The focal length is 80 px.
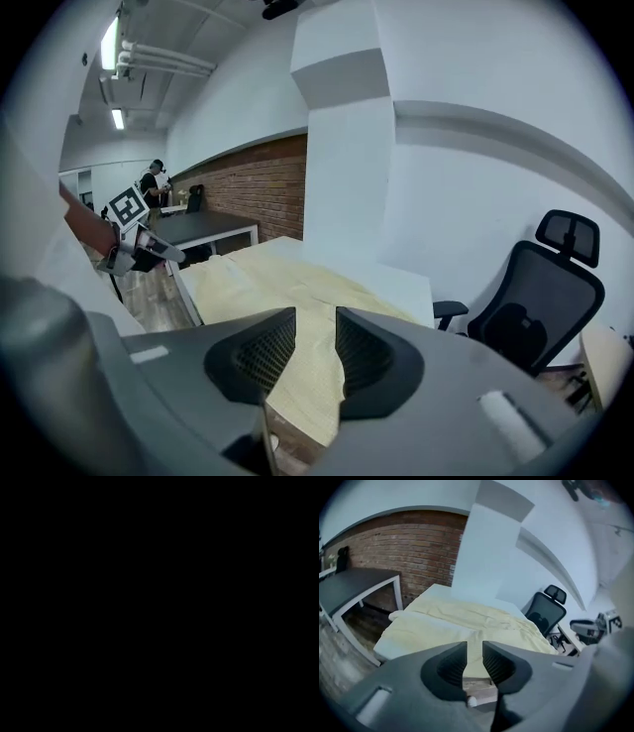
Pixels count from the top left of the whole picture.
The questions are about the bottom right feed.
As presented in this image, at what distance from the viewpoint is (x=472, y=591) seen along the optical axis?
69.8 centimetres

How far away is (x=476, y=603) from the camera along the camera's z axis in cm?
55.4

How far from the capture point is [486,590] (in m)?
0.707

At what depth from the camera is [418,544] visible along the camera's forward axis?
55.3 cm

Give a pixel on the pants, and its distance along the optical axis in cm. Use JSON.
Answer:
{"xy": [465, 620], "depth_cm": 35.4}

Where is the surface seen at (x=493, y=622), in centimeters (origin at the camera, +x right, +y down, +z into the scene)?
(8.5, 8.6, 40.0)

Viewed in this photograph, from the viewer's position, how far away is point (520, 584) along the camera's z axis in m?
0.918

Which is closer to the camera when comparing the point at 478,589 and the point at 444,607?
the point at 444,607

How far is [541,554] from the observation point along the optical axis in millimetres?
723

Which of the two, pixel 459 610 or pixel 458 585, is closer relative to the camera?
pixel 459 610

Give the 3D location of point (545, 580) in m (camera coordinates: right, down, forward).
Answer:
(1.017, -0.371, 0.930)

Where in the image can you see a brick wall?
(407, 544)

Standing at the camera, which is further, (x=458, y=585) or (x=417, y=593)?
(x=417, y=593)

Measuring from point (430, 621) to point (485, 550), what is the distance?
1.965 ft

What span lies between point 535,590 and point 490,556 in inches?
34.68

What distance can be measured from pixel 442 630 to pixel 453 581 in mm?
475

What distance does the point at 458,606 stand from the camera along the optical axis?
1.441 ft

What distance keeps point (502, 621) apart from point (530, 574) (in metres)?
0.858

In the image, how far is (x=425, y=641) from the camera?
8.22 inches
